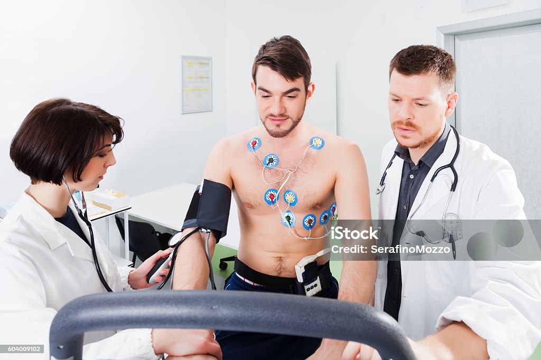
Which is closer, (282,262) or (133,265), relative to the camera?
(282,262)

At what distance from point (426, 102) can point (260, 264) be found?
0.80 m

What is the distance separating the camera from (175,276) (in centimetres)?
120

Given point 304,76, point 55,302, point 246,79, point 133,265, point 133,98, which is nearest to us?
point 55,302

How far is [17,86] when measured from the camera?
2.92 meters

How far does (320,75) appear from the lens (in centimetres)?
387

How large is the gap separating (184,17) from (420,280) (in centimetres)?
368

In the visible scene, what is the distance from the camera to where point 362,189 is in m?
1.35

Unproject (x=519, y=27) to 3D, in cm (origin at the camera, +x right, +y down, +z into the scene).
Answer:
(178, -109, 291)

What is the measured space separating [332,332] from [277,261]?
1.20 m

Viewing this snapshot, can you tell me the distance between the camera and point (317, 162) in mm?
1457

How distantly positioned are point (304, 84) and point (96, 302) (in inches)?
44.9

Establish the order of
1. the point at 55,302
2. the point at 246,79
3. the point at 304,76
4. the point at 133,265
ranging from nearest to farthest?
1. the point at 55,302
2. the point at 304,76
3. the point at 133,265
4. the point at 246,79

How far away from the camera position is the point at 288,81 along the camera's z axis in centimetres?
133

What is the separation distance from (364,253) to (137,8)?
3338 millimetres

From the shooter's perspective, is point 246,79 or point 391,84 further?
point 246,79

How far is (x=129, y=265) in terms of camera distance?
290cm

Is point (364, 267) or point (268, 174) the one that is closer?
point (364, 267)

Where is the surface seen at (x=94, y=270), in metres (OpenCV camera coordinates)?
(-0.57, 0.29, 1.32)

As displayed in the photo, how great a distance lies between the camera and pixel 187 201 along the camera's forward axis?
358 centimetres

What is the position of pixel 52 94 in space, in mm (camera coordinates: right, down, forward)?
(-1665, -656, 3121)

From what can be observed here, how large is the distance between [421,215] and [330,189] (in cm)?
31

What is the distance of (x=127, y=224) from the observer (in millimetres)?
3062
